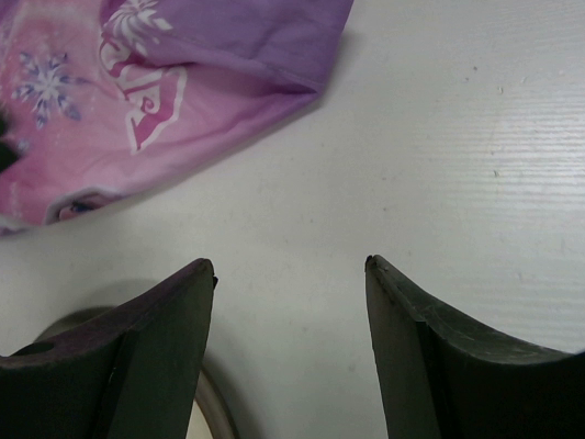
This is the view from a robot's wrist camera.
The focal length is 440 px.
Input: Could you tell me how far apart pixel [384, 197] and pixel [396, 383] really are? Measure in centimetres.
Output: 14.2
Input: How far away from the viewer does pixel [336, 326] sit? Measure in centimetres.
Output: 24.3
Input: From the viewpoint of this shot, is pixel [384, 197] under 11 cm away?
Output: no
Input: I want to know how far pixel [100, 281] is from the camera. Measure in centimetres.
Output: 32.4
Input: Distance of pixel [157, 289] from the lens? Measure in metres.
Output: 0.116
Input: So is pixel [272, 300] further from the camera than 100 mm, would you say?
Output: yes
